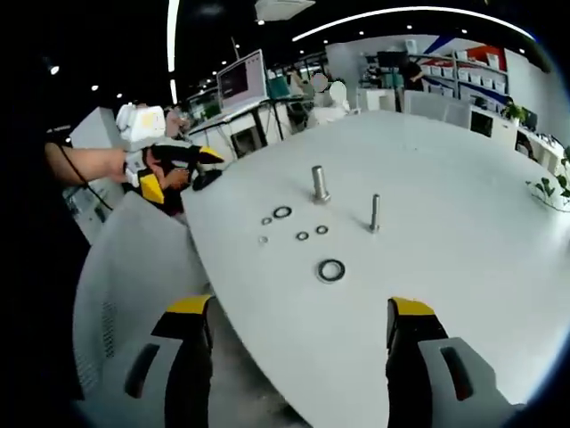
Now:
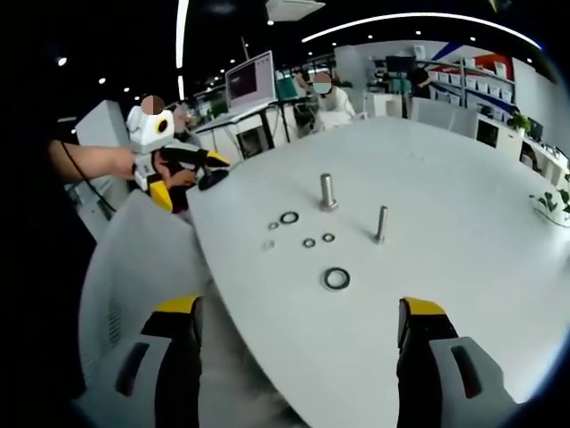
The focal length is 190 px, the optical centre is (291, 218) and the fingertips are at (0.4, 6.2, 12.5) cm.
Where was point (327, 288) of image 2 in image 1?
[322, 280]
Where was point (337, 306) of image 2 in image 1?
[332, 299]
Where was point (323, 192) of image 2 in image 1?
[316, 184]
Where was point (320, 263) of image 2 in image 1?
[314, 255]
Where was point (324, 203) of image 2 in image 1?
[317, 196]
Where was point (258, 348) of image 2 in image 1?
[255, 345]
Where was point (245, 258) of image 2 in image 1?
[239, 254]
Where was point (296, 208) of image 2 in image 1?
[288, 202]
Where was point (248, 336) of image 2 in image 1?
[244, 335]
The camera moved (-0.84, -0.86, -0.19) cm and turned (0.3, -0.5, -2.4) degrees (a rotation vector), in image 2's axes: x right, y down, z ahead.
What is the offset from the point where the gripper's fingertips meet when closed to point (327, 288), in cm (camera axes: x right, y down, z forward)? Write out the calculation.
In image 1: (322, 280)
Lens distortion: small
Without the rotation = (322, 280) rotated by (-0.3, 0.5, 2.4) degrees = (321, 282)
Disparity in x = 321 − 327 = -6 px, too small to triangulate
Estimated depth ≈ 21.8 cm
Right of the camera ≈ 4.4 cm
Down from the camera ≈ 8.6 cm
From the fingertips = (right, down, depth) − fingertips = (4.4, 8.6, 21.8) − (0.4, 6.2, 12.5) = (4.0, 2.4, 9.3) cm
Would the fingertips close on that exact spot? no
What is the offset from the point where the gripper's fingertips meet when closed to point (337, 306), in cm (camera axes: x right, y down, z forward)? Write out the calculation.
In image 1: (332, 299)
Lens distortion: small
Without the rotation = (332, 299) rotated by (-0.3, 0.5, 2.4) degrees = (330, 302)
Disparity in x = 330 − 337 = -7 px, too small to triangulate
Estimated depth ≈ 19.6 cm
Right of the camera ≈ 5.2 cm
Down from the camera ≈ 10.0 cm
From the fingertips = (right, down, depth) − fingertips = (5.2, 10.0, 19.6) − (0.4, 6.2, 12.5) = (4.8, 3.8, 7.1) cm
Would the fingertips close on that exact spot? no
